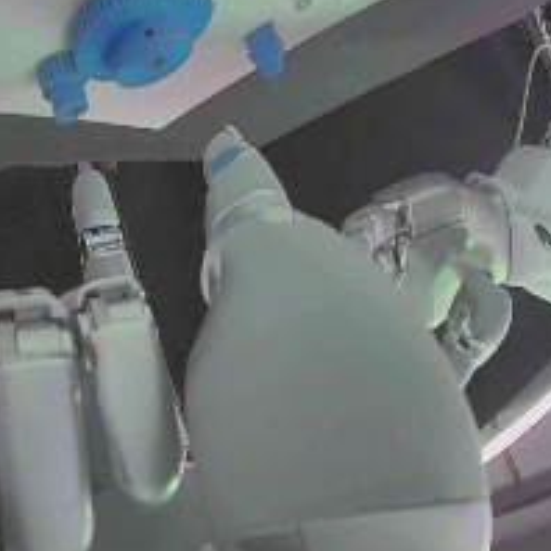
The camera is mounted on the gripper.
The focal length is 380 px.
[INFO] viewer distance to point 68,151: 255 millimetres
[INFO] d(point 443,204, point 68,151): 274 millimetres
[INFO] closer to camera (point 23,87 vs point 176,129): Point 23,87
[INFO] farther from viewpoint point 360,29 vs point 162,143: Point 162,143
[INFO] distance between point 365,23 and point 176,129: 193 millimetres
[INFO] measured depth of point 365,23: 285 millimetres
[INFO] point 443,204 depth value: 234 millimetres
